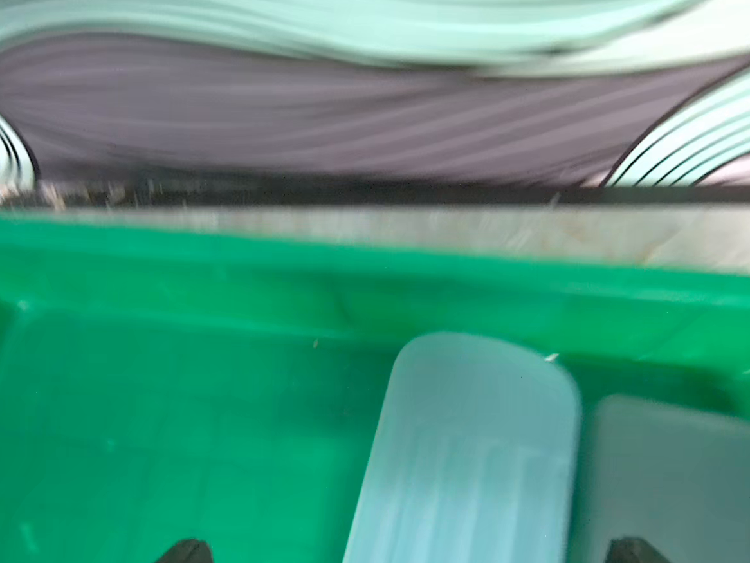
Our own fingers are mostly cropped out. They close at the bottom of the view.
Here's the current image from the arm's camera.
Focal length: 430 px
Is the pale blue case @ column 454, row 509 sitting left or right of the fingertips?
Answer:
Right
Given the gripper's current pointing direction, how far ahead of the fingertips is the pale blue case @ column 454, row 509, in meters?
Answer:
0.054 m
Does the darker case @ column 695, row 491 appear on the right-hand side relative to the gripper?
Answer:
Yes
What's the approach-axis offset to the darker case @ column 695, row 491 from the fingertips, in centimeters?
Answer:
5.1 cm
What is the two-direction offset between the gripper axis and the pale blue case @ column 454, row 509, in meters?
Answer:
Right: 0.017 m and down: 0.051 m
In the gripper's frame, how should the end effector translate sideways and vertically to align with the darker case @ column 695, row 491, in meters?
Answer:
Right: 0.104 m and down: 0.039 m
